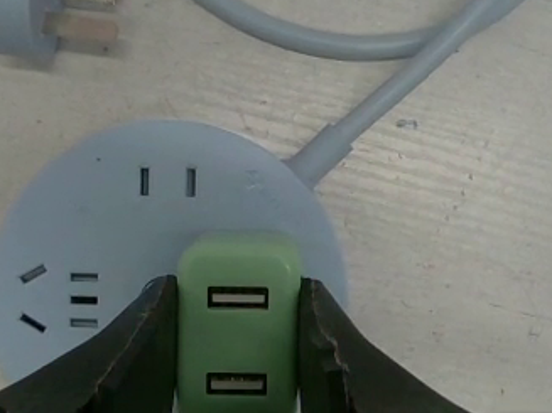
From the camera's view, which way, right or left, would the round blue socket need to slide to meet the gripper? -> Right.
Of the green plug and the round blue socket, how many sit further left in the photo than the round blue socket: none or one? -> None.
